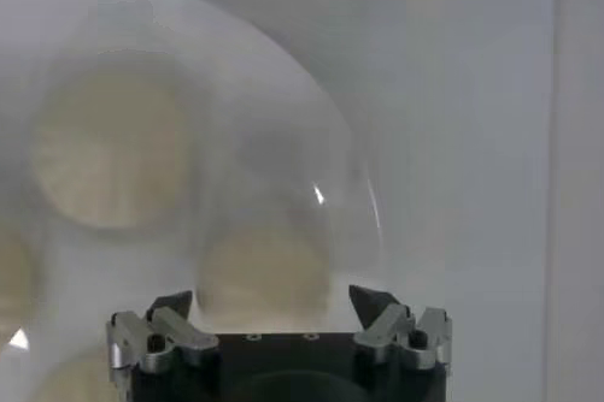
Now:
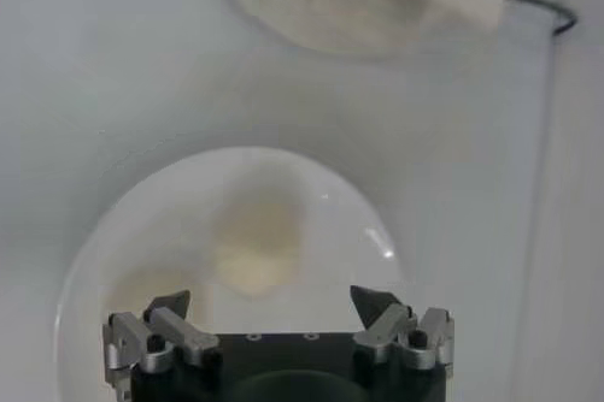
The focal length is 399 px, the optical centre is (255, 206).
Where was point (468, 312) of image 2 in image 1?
[475, 225]
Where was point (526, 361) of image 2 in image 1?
[560, 284]
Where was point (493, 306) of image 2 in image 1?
[510, 213]
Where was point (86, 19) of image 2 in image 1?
out of view
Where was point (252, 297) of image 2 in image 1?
[128, 235]
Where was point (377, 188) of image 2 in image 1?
[318, 49]
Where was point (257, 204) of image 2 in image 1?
[108, 78]
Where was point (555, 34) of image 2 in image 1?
out of view
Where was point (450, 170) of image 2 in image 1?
[428, 17]
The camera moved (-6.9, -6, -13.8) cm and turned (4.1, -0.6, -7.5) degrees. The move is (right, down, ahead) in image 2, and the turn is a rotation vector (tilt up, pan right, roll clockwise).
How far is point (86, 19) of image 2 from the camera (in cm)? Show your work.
In image 1: out of view, so can't triangulate
Depth ~ 32.1 cm
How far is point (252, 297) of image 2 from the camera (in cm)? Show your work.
In image 1: (128, 235)
Lens distortion: small
Corrected for the turn = (128, 235) rotated by (-4.1, 0.6, 7.5) degrees = (127, 247)
Shift in x = 127 - 252 = -125 px
Pixels from centre = 127 - 255 = -128 px
Depth = (focal length * move right - pixels from centre * move ahead) / shift = (399 * (-6.9) - (-128) * (-13.8)) / (-125) = (-2753.1 - 1766.4) / (-125) = -4519.5 / (-125) = 36.2 cm
